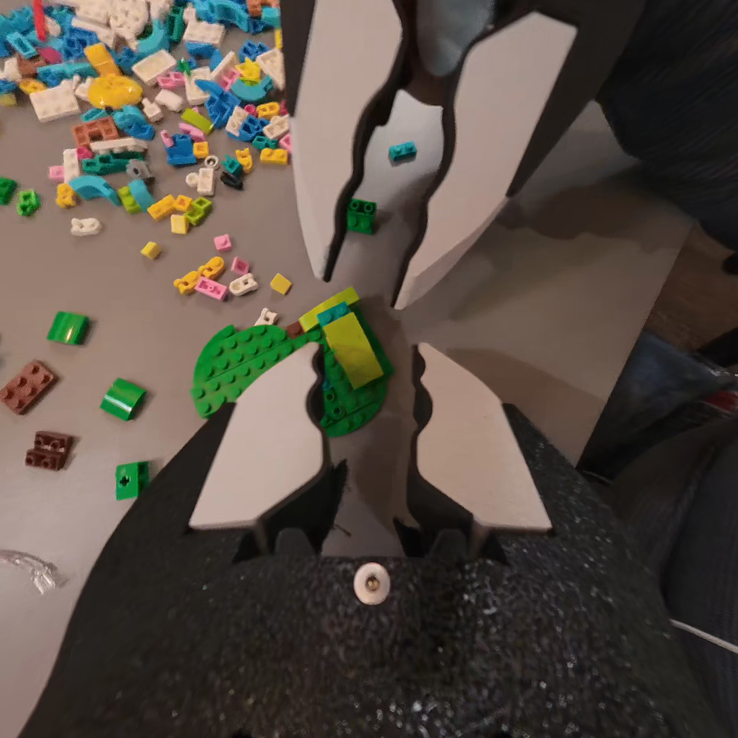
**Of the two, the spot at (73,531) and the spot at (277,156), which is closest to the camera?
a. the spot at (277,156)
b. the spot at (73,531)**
b

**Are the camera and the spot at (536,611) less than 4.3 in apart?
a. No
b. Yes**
b

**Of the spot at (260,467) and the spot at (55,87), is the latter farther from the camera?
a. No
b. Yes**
b

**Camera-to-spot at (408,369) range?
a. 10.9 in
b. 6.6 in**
b

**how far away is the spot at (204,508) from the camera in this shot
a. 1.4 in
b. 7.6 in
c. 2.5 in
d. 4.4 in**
c

